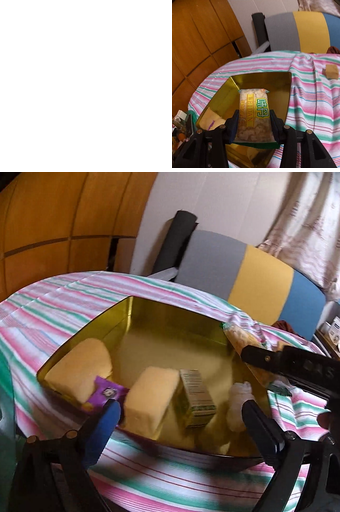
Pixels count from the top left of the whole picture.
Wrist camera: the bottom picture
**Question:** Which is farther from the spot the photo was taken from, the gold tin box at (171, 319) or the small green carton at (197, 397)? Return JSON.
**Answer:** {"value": "gold tin box"}

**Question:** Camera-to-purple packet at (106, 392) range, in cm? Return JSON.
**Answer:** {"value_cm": 15}

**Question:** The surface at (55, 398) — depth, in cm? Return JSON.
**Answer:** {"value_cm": 13}

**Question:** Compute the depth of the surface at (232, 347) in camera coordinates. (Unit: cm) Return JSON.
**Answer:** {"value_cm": 35}

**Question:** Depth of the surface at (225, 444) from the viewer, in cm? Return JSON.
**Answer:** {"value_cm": 17}

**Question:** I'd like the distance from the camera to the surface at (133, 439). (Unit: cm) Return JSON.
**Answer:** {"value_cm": 12}

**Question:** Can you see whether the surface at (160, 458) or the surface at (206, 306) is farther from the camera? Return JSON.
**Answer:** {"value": "surface at (206, 306)"}

